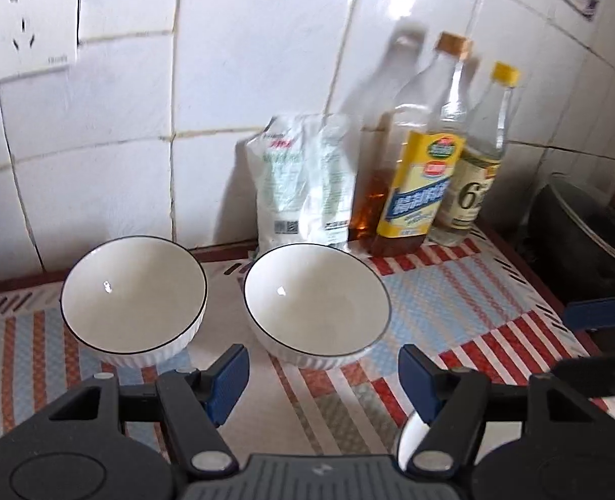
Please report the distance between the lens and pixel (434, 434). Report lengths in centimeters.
Around 6.5 cm.

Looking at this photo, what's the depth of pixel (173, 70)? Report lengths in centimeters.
I'd estimate 27.0 cm.

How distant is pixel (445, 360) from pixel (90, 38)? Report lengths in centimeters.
Looks like 42.3 cm.

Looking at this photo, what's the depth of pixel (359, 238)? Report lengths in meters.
Maybe 0.463 m.

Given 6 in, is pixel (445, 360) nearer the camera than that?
no

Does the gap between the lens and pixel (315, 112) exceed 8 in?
yes

